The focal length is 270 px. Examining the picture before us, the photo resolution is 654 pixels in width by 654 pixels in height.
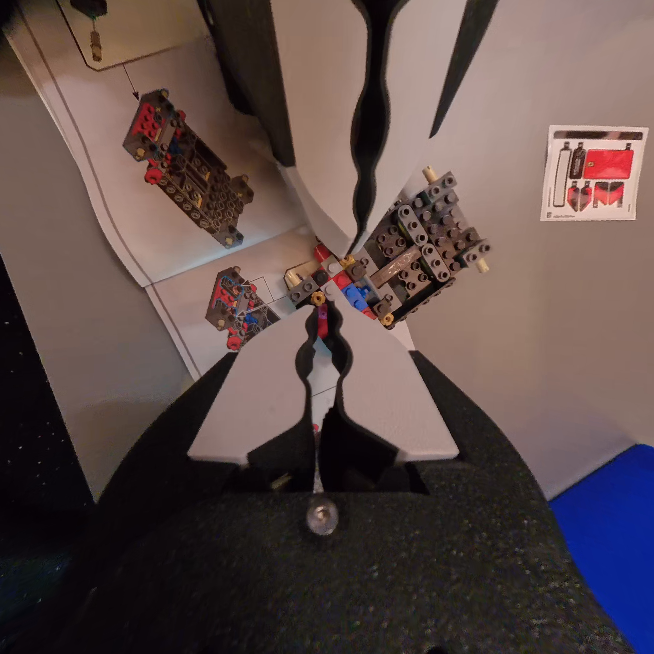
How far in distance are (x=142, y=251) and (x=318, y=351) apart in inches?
4.24

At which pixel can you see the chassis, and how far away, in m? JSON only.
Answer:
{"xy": [424, 240], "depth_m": 0.149}

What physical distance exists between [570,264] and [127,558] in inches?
9.65

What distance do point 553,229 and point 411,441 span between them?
184 millimetres

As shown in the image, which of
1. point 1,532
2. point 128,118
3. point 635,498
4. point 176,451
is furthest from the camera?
point 635,498

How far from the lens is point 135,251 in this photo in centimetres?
14.2

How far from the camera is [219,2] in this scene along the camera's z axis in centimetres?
6.0

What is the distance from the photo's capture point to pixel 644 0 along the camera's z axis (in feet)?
0.506

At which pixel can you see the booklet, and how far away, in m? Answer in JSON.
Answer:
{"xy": [106, 212], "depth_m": 0.137}

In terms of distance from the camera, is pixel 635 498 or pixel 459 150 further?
pixel 635 498

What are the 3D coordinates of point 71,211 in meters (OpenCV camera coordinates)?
(-0.128, -0.058, 0.137)

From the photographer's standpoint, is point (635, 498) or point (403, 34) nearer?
point (403, 34)

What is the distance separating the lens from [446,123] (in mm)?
153

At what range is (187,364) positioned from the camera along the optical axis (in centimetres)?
15.6

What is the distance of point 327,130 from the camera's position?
87 millimetres

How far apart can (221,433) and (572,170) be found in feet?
0.771

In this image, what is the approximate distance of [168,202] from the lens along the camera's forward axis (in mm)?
140

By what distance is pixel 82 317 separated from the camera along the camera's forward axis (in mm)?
146

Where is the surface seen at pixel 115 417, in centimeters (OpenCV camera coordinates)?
(-12.1, 5.2, 15.7)
